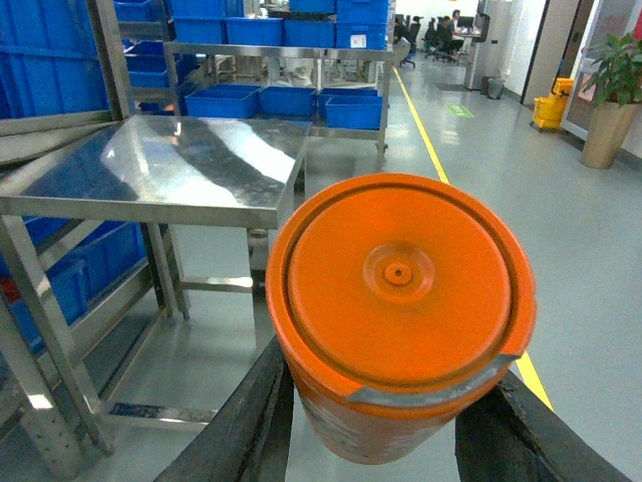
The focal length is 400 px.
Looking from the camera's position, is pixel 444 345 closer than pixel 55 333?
Yes

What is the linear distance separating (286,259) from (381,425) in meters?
0.032

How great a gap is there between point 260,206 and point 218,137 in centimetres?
44.7

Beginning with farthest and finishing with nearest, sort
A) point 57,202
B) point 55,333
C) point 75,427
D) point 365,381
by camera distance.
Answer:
1. point 75,427
2. point 55,333
3. point 57,202
4. point 365,381

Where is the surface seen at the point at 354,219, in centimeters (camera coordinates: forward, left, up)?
(7.1, -0.5, 0.5)

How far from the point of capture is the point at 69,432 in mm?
983

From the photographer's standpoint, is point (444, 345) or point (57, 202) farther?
point (57, 202)

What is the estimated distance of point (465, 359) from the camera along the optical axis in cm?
6.0

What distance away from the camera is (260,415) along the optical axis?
0.070 metres

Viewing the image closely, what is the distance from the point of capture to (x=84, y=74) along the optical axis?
3.565ft

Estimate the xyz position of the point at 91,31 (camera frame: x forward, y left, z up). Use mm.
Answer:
(1055, 622, 577)

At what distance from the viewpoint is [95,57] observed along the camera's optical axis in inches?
43.71

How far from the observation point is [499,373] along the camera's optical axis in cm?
6.2

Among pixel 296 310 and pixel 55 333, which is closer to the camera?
pixel 296 310

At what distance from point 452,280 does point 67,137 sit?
1.117m

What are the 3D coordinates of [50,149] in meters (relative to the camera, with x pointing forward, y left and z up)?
(0.895, 0.619, 0.227)

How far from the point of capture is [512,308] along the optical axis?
2.60 inches

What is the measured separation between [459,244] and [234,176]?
773 mm

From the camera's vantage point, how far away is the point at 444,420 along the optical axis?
2.69 inches

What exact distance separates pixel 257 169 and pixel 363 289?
0.805 metres

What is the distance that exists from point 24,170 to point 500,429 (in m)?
0.979

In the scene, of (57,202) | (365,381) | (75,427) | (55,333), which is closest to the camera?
(365,381)

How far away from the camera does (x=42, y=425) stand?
0.906 m
